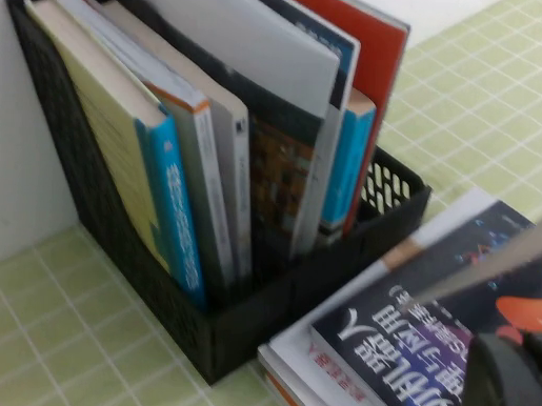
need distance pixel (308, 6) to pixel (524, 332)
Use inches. 12.3
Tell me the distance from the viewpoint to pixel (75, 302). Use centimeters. 61.8
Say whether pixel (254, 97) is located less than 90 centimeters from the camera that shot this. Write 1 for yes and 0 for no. 1
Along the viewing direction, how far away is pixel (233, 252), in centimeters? 54.3
